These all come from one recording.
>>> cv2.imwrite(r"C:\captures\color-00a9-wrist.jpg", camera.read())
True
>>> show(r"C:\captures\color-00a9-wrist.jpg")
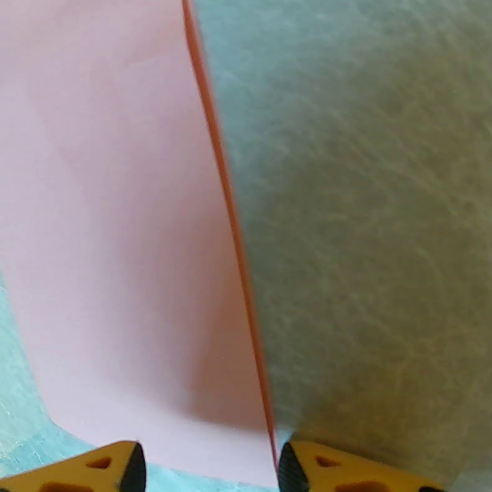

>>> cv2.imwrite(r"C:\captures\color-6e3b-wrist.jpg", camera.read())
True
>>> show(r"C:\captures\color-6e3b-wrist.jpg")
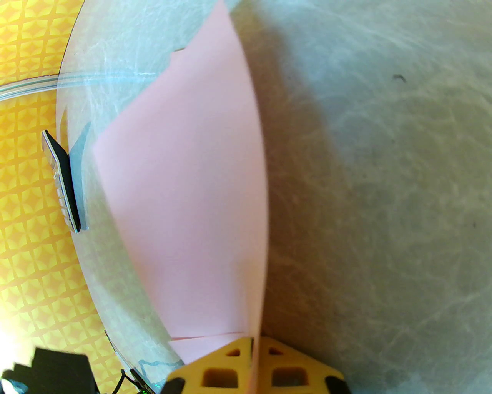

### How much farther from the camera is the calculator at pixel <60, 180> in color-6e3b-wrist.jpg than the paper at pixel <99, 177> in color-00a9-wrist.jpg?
20.8 cm

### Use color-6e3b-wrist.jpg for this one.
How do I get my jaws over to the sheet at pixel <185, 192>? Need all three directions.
left 2.8 cm, then up 4.7 cm, then forward 3.3 cm

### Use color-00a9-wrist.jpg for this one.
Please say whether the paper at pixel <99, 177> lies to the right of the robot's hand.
no

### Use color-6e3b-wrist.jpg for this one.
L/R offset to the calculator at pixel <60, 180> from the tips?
left 29.2 cm

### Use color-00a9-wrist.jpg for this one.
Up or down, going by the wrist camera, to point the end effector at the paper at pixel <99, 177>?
up

